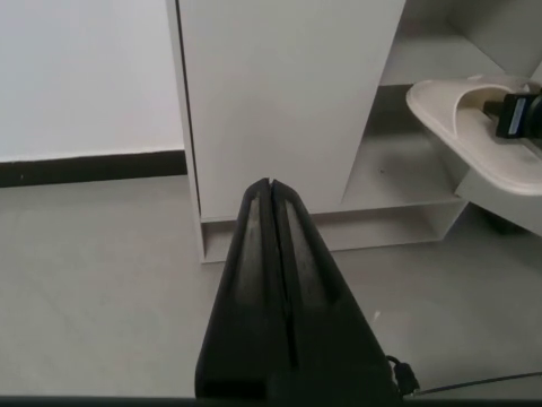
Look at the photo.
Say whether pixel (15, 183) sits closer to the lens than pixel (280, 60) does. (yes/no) no
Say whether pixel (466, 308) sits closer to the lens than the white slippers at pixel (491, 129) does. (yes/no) no
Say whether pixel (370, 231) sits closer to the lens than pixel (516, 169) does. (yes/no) no
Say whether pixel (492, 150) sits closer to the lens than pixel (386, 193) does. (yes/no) yes
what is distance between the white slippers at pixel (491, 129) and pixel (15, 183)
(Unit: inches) About 37 inches, straight-line.
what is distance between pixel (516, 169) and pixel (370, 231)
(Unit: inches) Estimated: 18 inches.
